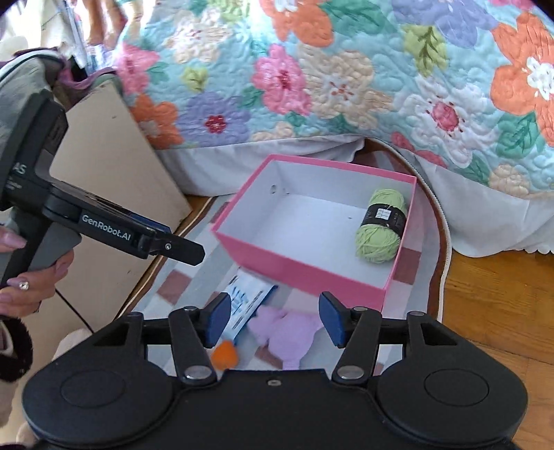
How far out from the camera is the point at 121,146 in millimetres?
428

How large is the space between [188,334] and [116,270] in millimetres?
519

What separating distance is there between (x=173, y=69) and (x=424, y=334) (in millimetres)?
577

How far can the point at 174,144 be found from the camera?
55.9cm

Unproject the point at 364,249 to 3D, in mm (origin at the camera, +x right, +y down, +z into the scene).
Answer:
(139, 17, 383)

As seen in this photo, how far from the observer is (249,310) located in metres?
0.41

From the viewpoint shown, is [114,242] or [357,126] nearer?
[114,242]

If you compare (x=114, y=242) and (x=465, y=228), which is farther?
(x=465, y=228)

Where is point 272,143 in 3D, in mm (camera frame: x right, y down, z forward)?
(-6, -207, 535)

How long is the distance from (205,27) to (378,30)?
0.36 metres

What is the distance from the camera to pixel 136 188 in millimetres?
488

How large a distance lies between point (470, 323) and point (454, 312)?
3.5 cm

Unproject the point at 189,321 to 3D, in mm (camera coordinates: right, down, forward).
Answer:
(-30, 29, 83)

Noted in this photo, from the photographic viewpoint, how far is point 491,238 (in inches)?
12.12

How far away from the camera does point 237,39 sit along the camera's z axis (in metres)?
0.40

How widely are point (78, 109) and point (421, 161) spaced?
60.2 centimetres

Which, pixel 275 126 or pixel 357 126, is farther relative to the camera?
pixel 275 126

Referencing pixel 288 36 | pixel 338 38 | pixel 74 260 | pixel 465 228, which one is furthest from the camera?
pixel 74 260

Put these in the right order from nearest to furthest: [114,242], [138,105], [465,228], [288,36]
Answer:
[114,242], [288,36], [465,228], [138,105]

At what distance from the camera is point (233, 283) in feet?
1.46

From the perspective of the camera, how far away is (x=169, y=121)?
0.51m

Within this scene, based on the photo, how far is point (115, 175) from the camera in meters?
0.43

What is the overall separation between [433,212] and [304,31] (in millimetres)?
346
